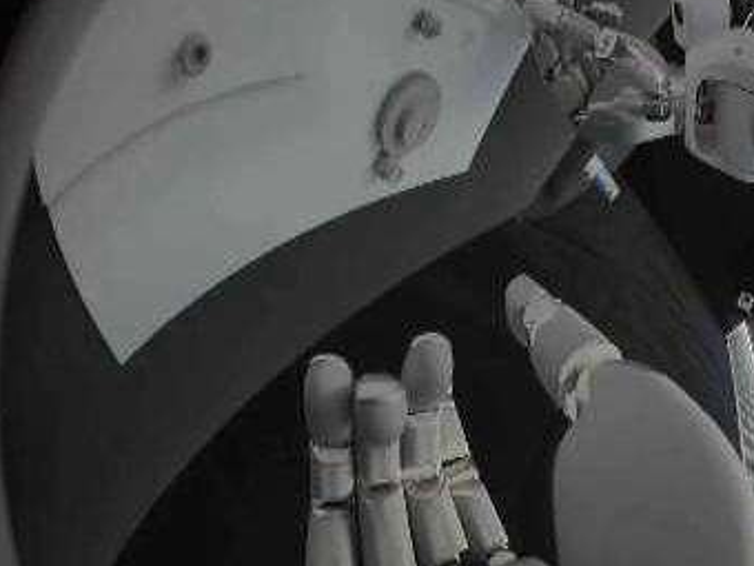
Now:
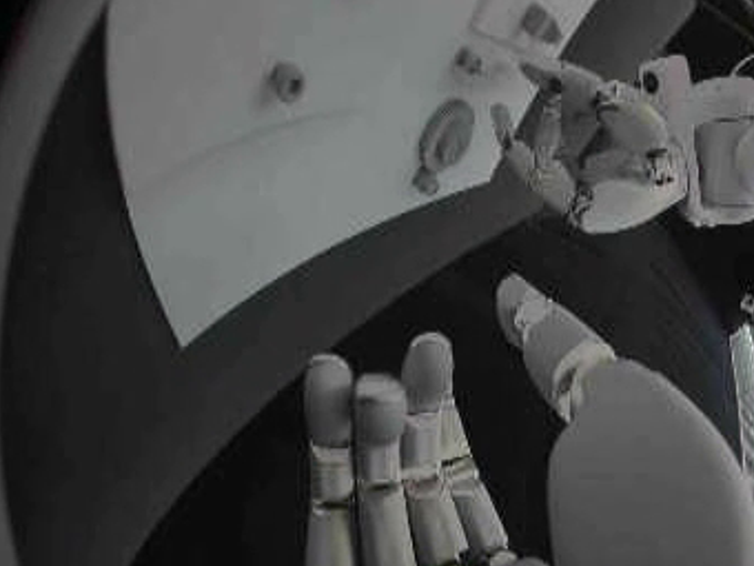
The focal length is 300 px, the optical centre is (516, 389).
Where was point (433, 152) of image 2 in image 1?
[392, 133]
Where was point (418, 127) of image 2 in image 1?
[373, 105]
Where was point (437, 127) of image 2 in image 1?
[396, 104]
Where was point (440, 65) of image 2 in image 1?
[395, 30]
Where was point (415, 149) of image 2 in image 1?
[372, 130]
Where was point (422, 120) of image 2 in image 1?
[377, 96]
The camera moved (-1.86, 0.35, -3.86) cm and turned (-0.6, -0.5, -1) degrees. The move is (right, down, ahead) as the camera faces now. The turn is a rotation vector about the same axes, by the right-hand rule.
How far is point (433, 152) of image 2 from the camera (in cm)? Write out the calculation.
Same point in image 1: (392, 133)
Lens distortion: too large to triangulate
Depth by eye ~ 22.6 cm
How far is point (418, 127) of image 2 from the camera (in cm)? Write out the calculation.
Same point in image 1: (373, 105)
Lens distortion: too large to triangulate
Depth by eye ~ 20.2 cm
